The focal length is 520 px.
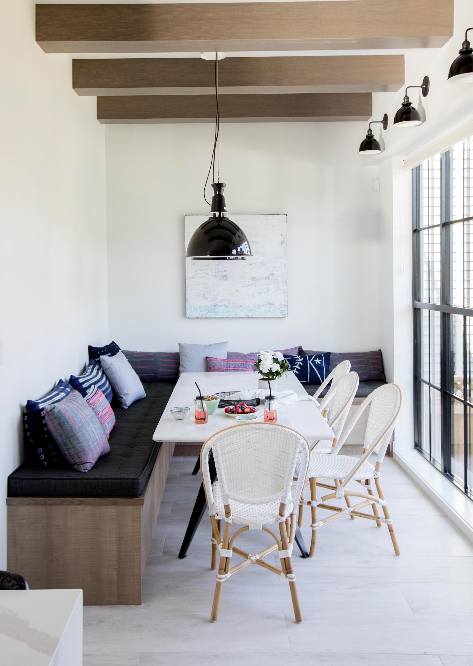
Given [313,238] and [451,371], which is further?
[313,238]

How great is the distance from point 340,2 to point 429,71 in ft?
3.37

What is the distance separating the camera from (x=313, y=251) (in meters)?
5.45

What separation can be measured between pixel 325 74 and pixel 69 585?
3690 mm

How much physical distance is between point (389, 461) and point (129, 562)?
283 centimetres

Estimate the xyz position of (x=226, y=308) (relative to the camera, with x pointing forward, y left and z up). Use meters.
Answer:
(5.45, 0.10, 0.25)

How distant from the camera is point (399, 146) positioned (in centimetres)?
445

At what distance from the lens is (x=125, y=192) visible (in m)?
5.41

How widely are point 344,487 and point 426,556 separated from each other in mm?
644

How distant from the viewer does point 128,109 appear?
4.72 metres

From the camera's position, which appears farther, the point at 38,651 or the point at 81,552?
the point at 81,552

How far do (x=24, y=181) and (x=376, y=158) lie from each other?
11.3 feet

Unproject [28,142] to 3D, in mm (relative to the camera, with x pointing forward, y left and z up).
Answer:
(3074, 1218, 1118)

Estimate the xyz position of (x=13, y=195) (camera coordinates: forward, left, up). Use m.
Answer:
(2.82, 1.20, 0.74)

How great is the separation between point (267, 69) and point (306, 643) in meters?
3.62

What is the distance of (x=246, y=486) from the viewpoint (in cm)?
239

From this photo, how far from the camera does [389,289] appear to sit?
4.98 metres

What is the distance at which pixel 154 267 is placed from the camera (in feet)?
17.9

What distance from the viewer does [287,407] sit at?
323cm

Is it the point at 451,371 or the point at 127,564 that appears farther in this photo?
the point at 451,371

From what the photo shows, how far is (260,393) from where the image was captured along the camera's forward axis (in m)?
3.41

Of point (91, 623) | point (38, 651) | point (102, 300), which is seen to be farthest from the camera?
point (102, 300)

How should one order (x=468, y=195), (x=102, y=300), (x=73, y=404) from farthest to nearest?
(x=102, y=300), (x=468, y=195), (x=73, y=404)
